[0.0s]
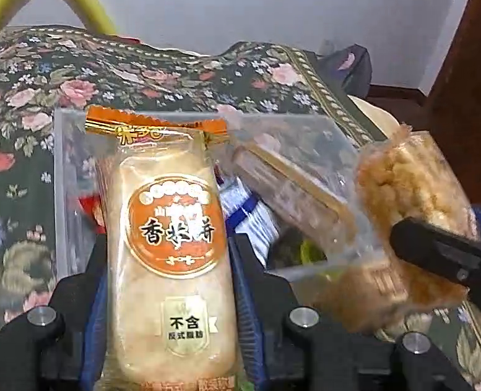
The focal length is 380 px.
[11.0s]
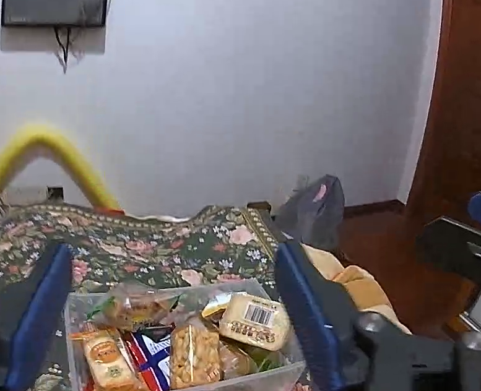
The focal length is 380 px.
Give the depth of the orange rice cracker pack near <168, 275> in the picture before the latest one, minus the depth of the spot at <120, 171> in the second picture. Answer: -57.1 in
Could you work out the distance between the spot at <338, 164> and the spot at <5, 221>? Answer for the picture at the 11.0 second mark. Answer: 68.2 in
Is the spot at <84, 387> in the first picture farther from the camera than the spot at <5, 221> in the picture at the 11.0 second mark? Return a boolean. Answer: False
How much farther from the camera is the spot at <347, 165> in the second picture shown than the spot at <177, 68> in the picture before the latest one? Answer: 57.8 in
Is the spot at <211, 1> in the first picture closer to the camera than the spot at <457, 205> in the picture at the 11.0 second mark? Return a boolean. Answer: True
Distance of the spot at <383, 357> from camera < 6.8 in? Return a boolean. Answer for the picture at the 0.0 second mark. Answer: True
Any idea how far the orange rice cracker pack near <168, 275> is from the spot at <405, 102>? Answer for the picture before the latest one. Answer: 93.1 in
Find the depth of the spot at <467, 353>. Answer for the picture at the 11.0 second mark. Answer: 3.0 in
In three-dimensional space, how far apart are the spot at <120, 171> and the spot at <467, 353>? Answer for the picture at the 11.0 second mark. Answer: 62.2 in
